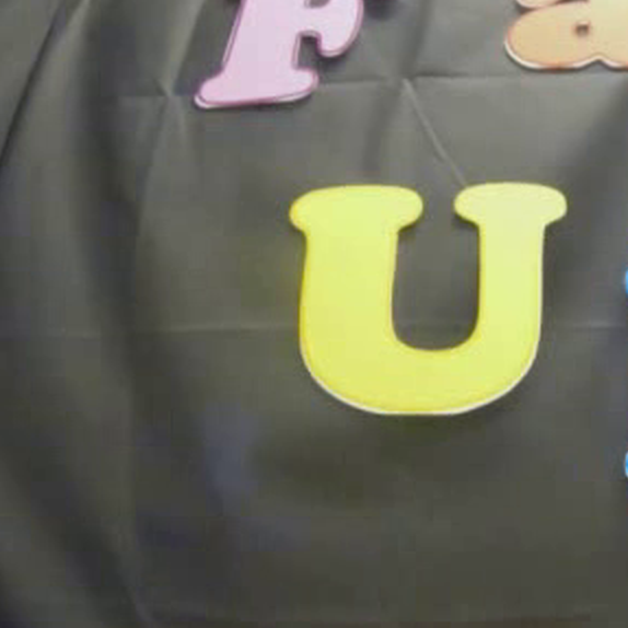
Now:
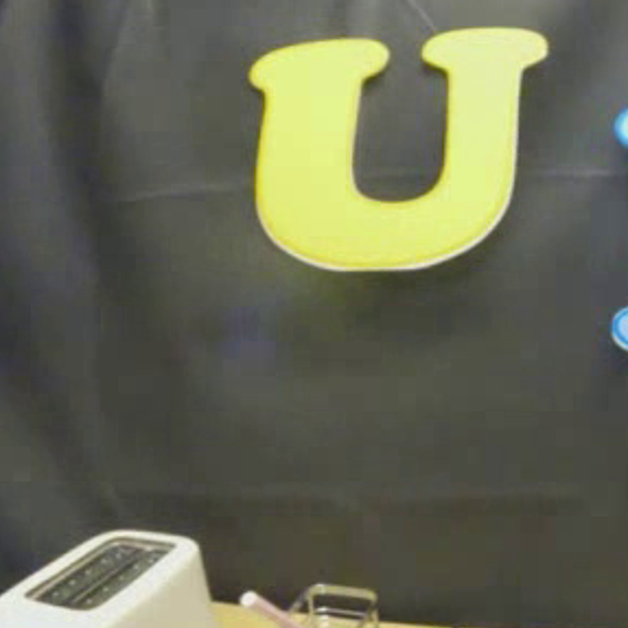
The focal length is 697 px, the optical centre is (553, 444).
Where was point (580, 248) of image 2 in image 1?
[596, 392]
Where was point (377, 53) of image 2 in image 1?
[412, 203]
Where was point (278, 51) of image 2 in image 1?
[317, 192]
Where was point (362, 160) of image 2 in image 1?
[400, 309]
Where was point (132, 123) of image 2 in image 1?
[170, 252]
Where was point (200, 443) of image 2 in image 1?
[240, 566]
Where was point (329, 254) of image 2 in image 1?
[371, 398]
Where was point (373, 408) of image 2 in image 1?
[410, 535]
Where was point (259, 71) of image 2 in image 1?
[299, 211]
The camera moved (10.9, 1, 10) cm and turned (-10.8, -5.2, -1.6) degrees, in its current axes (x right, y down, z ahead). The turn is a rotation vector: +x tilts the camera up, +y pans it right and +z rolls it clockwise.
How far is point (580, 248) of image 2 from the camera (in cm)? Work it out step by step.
Same point in image 1: (596, 392)
Lens distortion: too large to triangulate
Estimated depth ≈ 77.0 cm
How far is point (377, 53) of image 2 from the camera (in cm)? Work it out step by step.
Same point in image 1: (412, 203)
Lens distortion: too large to triangulate
Estimated depth ≈ 70.2 cm
